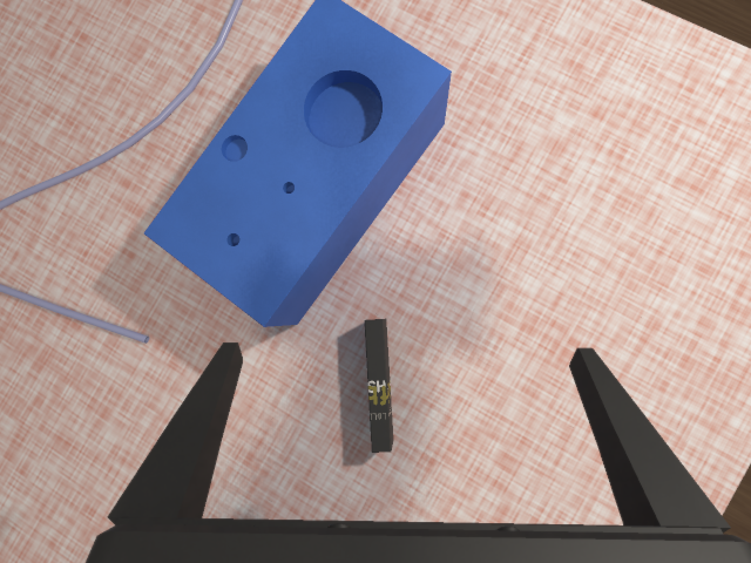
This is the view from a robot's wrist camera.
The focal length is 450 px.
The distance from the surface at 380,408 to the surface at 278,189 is 16 centimetres.
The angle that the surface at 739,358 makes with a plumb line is 90 deg.
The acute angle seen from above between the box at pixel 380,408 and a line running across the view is 87 deg.
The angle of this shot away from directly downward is 7 deg.
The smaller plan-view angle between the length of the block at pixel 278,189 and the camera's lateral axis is 54 deg.
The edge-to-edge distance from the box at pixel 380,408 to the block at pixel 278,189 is 4 centimetres.
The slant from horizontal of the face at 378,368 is 1 deg.
